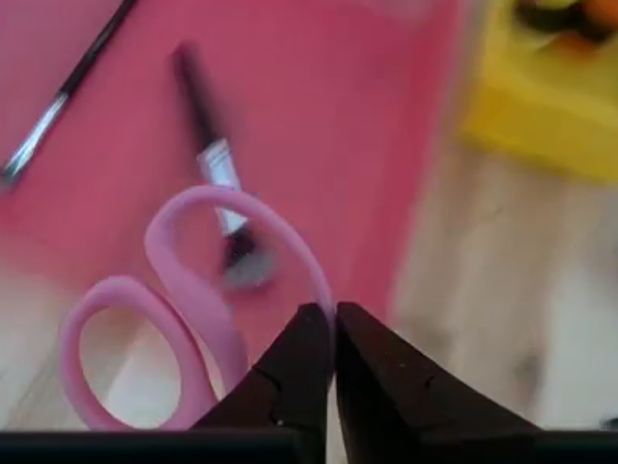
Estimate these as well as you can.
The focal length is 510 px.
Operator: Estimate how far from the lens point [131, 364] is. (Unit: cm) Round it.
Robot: 21 cm
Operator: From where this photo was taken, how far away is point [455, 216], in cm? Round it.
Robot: 26 cm
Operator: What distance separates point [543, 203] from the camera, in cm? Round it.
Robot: 28 cm
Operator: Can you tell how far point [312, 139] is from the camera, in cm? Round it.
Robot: 27 cm
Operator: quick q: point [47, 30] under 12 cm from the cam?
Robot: no
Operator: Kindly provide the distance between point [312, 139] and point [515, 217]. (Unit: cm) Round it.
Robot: 11 cm
